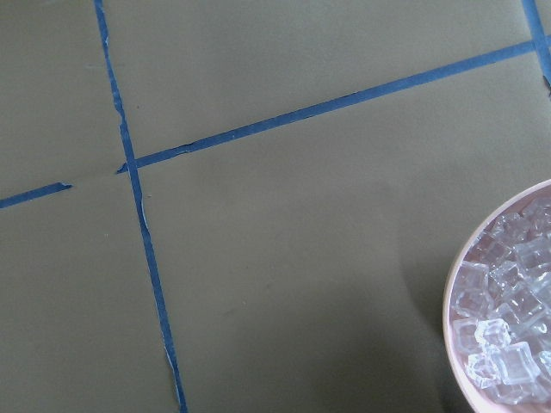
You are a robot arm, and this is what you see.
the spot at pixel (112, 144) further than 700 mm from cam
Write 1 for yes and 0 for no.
0
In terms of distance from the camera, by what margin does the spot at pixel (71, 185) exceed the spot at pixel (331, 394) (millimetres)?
~59 mm
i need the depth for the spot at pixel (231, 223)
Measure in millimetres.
~398 mm
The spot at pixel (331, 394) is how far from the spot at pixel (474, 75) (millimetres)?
~322 mm
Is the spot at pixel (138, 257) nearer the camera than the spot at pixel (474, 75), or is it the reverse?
the spot at pixel (474, 75)
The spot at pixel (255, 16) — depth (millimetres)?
~399 mm
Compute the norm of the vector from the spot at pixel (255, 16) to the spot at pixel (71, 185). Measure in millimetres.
~265 mm
